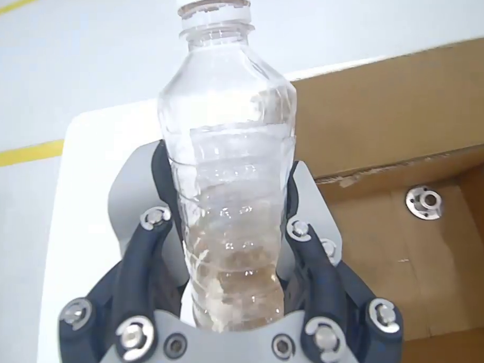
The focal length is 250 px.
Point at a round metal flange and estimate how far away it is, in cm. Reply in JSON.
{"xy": [424, 202], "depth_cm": 40.2}
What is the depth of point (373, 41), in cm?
123.1
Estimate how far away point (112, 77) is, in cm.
149.5
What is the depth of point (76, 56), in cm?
161.6
